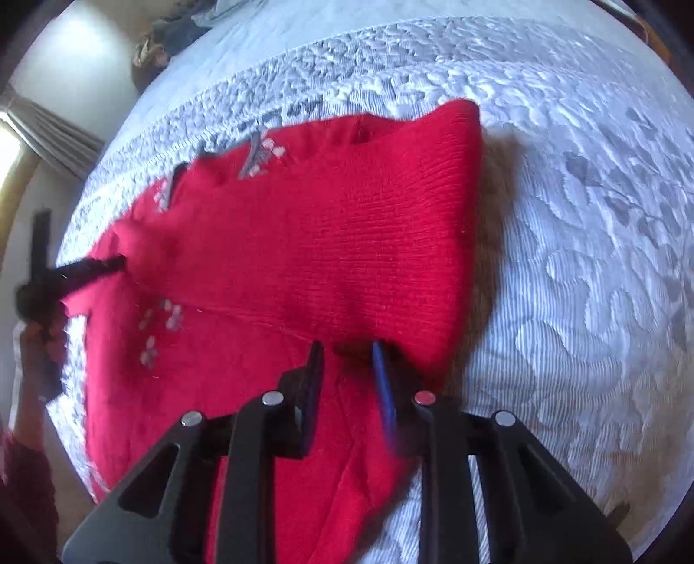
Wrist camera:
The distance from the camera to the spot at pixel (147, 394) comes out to 17 cm.
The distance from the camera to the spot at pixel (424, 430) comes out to 7 cm.
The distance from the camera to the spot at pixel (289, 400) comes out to 8 cm.
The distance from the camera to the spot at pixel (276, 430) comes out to 7 cm.
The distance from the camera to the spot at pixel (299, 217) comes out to 16 cm.
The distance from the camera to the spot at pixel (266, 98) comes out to 25 cm.
